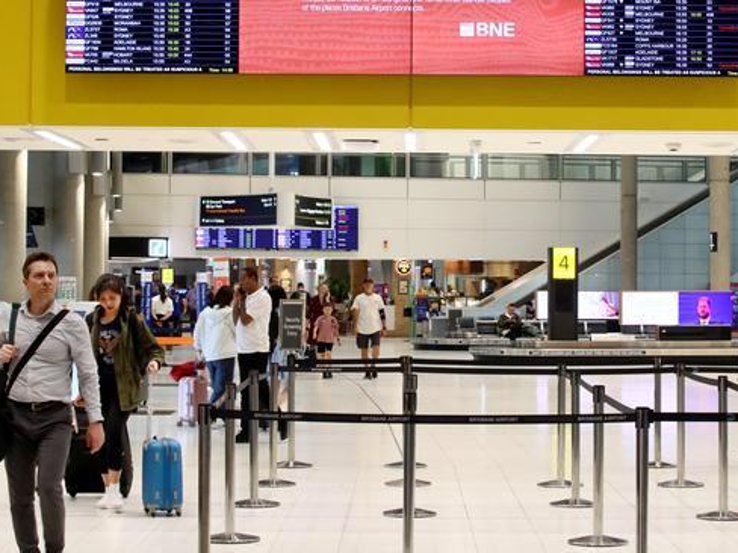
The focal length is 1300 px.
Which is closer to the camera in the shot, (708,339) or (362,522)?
(362,522)

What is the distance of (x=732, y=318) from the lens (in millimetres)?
26460

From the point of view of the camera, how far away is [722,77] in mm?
8871

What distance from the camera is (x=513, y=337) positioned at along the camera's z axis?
2935 centimetres

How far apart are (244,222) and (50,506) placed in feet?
97.4

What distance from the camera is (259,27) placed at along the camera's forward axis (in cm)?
892

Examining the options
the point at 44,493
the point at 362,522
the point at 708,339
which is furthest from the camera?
the point at 708,339

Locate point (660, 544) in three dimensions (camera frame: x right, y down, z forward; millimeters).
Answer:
(1809, 1668, 8047)

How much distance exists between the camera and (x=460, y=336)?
110ft

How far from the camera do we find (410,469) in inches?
285

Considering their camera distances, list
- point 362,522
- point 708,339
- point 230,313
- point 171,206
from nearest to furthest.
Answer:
point 362,522 → point 230,313 → point 708,339 → point 171,206

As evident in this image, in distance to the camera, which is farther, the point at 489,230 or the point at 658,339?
the point at 489,230

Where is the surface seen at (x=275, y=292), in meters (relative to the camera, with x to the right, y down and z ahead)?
(-1.21, 0.21, 17.06)

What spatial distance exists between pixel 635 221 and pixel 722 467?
2880cm

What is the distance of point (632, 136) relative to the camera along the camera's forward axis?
362 inches

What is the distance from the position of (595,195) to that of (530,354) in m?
13.7

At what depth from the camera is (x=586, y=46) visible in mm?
8863

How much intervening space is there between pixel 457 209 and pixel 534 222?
237 cm

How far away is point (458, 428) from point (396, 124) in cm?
666

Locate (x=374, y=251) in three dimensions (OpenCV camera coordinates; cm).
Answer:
(16, -73, 3802)

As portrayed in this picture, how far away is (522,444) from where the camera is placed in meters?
13.2

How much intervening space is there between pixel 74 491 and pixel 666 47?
5360 millimetres

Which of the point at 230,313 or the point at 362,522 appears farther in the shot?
the point at 230,313
